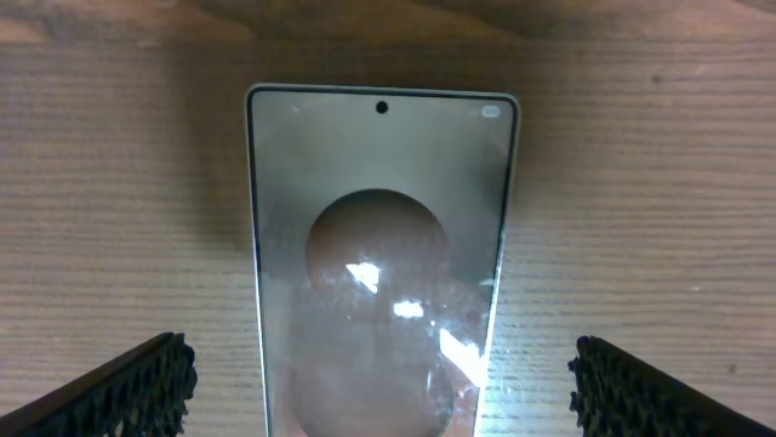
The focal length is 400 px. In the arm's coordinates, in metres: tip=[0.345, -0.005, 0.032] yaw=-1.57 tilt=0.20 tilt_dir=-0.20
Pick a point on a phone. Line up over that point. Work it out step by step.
Phone: pixel (383, 162)
Where the gripper would land: (383, 286)
Error right in the picture: about -0.001 m
Error up in the picture: about 0.043 m
Picture right, in the arm's axes = (cos(yaw), sin(yaw)) = (cos(-1.57), sin(-1.57)) = (0.001, -1.000)
Picture up, in the arm's axes = (-sin(yaw), cos(yaw)) = (1.000, 0.001)
Move = error right * picture right + error up * picture up = -0.001 * (0.001, -1.000) + 0.043 * (1.000, 0.001) = (0.043, 0.001) m
New position = tip + move = (0.345, -0.005) + (0.043, 0.001) = (0.388, -0.004) m
Length of the move = sqrt(0.043^2 + 0.001^2) = 0.043 m
Lined up already (within 0.02 m)? 0.043 >= 0.02, so no
